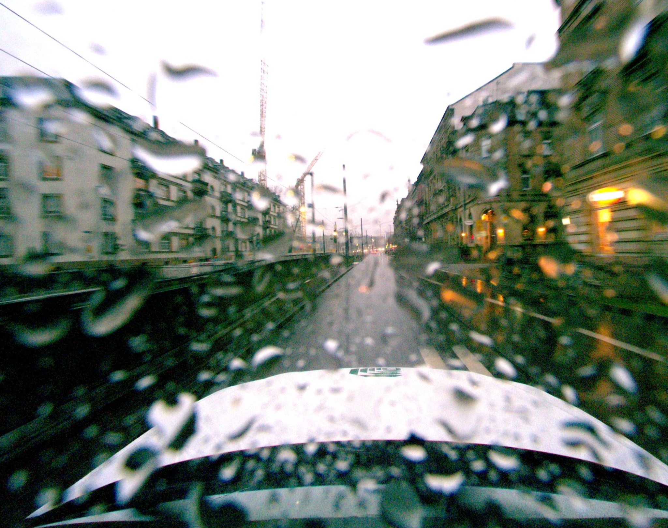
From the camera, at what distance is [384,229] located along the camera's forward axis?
4544 cm

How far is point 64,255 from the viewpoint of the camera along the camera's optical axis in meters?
29.8

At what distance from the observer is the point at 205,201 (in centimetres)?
4953

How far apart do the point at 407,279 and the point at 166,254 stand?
31.1m

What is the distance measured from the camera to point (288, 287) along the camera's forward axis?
31.4ft

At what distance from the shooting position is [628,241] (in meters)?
11.7

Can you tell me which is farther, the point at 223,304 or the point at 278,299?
the point at 278,299

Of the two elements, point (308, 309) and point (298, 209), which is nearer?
point (308, 309)

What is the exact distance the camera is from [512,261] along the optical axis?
530 inches

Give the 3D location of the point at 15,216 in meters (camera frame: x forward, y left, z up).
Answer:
(29.59, 26.23, 3.98)

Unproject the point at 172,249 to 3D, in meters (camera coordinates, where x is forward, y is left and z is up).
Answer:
(41.78, 19.62, 1.79)

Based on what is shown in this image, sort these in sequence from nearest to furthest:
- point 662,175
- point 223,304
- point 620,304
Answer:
point 223,304, point 620,304, point 662,175

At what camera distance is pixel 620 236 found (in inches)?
473

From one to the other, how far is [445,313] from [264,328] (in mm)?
3967

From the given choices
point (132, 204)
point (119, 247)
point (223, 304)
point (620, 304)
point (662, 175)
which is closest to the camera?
point (223, 304)

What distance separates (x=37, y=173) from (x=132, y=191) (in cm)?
710

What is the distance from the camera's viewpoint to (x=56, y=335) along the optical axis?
7642 millimetres

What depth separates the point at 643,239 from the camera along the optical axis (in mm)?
10965

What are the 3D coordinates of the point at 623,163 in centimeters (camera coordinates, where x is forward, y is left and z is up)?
(1134, -1176, 402)

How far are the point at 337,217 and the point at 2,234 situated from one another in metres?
28.1

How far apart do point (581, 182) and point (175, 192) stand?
4320 cm

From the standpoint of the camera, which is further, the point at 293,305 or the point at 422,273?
the point at 422,273

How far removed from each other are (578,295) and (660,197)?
6.32 m
